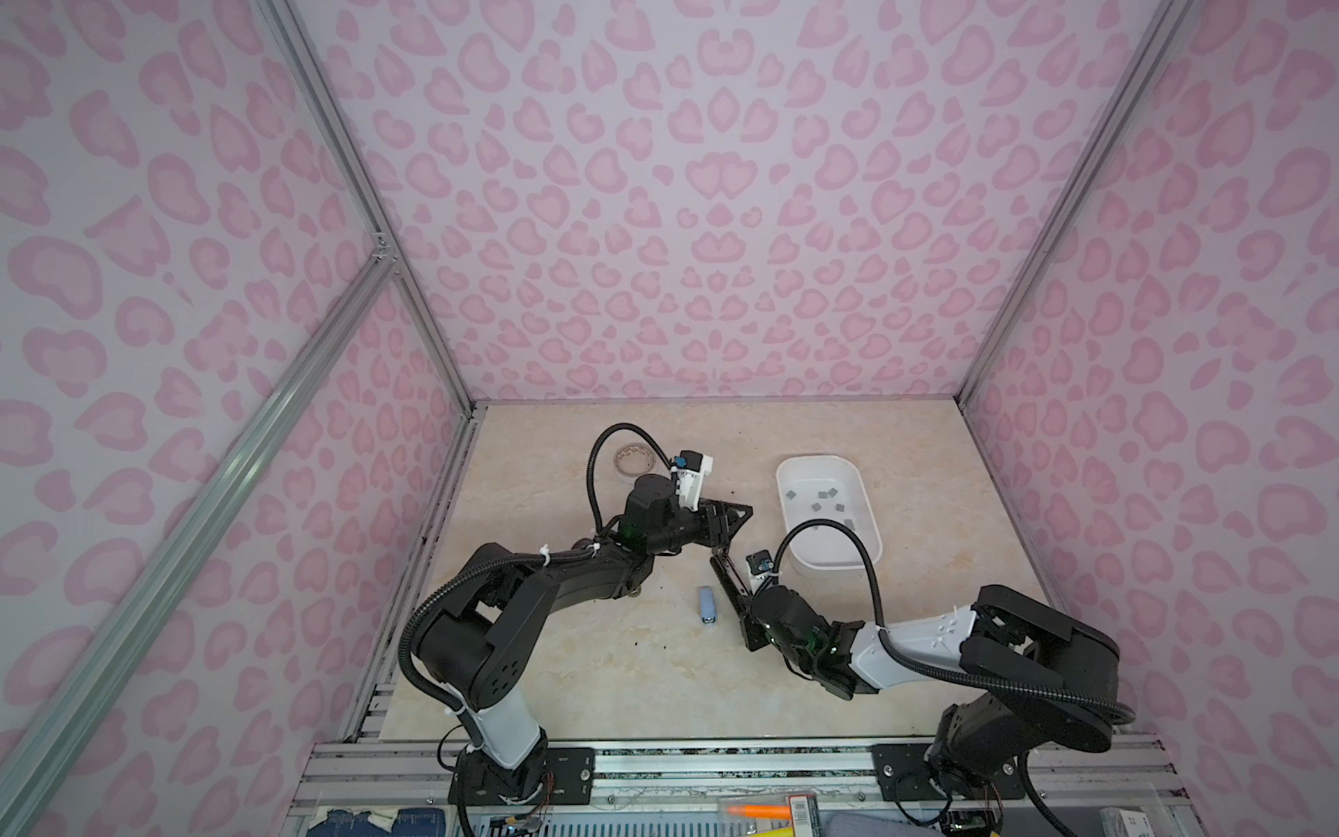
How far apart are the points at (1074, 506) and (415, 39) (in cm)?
129.9
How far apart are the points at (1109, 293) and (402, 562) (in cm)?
134.4
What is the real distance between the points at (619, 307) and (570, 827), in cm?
88.6
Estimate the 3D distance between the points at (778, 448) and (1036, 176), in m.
0.660
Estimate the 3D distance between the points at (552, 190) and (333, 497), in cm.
62.9
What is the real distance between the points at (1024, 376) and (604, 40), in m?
0.974
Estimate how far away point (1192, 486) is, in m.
0.724
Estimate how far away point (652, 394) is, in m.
1.260
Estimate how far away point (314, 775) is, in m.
0.770
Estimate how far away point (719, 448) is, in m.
1.143
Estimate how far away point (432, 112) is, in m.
0.809
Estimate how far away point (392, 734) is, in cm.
79.9
